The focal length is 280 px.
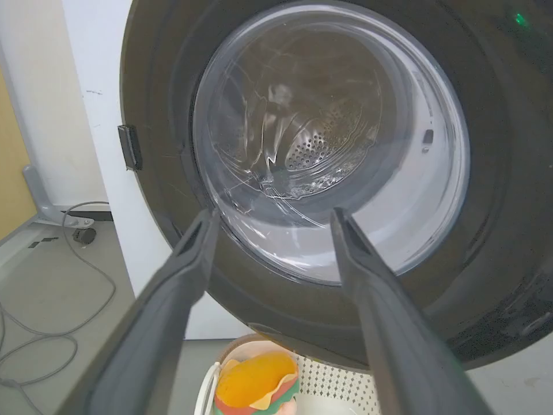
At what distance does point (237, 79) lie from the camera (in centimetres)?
38.7

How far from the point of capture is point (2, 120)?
0.809 m

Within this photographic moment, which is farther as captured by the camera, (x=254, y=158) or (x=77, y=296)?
(x=77, y=296)

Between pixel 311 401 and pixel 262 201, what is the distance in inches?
15.60

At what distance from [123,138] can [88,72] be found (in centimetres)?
9.7

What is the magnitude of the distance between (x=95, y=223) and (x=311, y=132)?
0.989 m

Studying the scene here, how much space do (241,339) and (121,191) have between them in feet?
1.032

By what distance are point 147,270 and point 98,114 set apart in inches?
11.21

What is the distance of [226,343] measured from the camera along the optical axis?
25.24 inches

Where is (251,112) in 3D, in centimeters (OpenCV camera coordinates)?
(-3.8, -14.2, 41.9)

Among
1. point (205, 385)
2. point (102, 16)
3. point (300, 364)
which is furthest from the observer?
point (300, 364)

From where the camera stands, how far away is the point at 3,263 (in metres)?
0.870

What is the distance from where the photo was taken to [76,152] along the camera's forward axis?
95.1cm

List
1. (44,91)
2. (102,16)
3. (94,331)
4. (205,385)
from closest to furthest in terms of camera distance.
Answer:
1. (102,16)
2. (205,385)
3. (94,331)
4. (44,91)

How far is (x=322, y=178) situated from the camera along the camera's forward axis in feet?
1.581

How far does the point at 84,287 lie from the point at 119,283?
0.315ft

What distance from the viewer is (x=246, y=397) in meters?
0.413

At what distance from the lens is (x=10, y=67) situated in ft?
2.615

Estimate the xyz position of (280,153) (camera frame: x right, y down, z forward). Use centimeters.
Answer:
(0.6, -8.9, 46.0)

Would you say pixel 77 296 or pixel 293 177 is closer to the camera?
pixel 293 177

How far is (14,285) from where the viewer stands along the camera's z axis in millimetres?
805

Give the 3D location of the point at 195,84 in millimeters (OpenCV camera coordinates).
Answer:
(-107, -162, 366)

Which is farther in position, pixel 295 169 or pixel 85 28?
pixel 295 169
